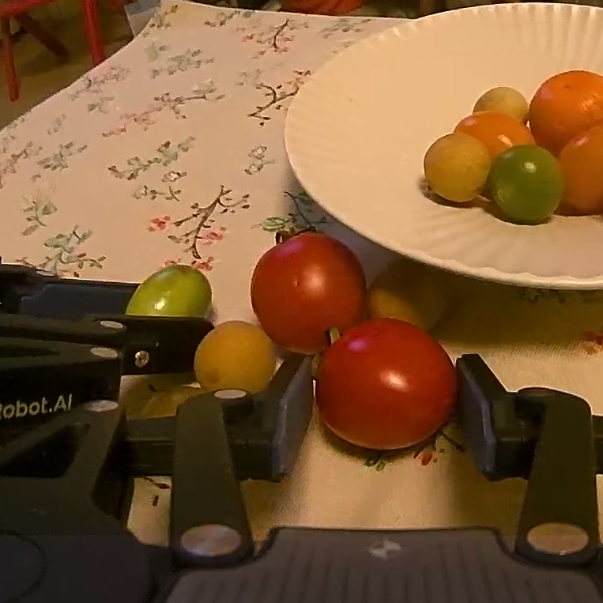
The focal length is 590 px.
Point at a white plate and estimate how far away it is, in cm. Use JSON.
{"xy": [363, 123], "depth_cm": 24.7}
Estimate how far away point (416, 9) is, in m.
1.301
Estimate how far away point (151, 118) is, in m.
0.342
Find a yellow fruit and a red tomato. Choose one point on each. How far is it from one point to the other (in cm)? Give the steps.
Yellow fruit: at (407, 292), depth: about 18.4 cm
Red tomato: at (385, 380), depth: about 13.0 cm
Gap across the image: about 1.6 cm
Depth gap = 18.4 - 13.0 = 5.4 cm
Total distance = sqrt(gap across the image^2 + depth gap^2) = sqrt(1.6^2 + 5.4^2) = 5.6 cm
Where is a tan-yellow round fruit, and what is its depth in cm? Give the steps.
Position in the image: (455, 163)
Edges: (443, 199), (468, 134)
Size in pixels = sqrt((468 - 443)^2 + (199 - 134)^2) = 70 px
Actual size: about 2.5 cm
Depth = focal length * actual size / size in pixels = 590 * 2.5 / 70 = 21.1 cm
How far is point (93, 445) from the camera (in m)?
0.073
